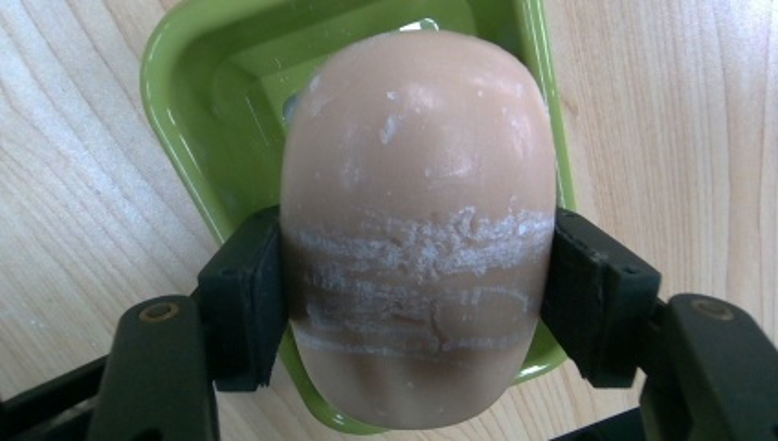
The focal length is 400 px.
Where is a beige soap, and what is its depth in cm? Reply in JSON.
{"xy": [417, 179], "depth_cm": 7.0}
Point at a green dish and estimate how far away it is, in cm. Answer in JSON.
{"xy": [235, 50], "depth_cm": 10.7}
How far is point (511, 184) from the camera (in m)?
0.074
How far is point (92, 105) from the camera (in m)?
0.119
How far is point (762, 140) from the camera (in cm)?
15.3
